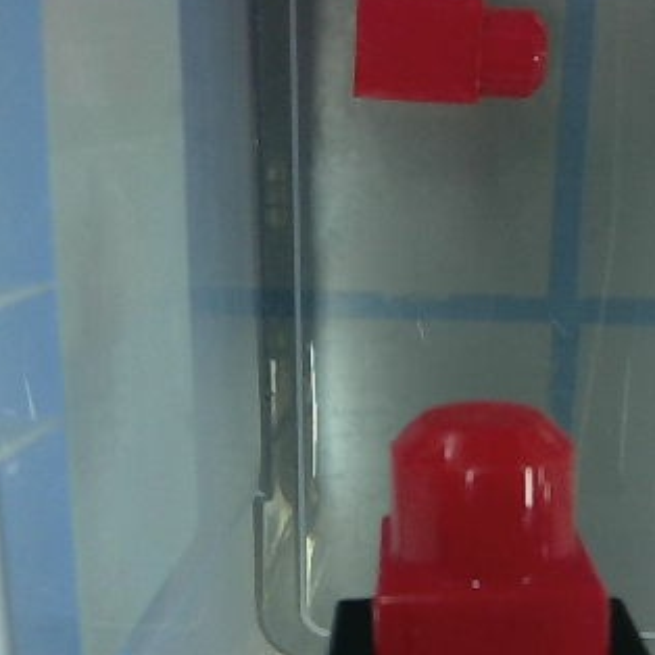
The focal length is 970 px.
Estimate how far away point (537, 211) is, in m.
0.324
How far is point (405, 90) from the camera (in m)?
0.281
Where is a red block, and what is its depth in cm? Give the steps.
Position in the image: (489, 608)
Opposite edges: (374, 605), (608, 605)
Size in the image = 608 − 374 = 234 px
Actual size ≈ 3.1 cm
Distance from the camera = focal length × actual size ÷ size in the image = 970 × 3.1 ÷ 234 = 12.9 cm
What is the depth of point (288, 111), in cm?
31.8
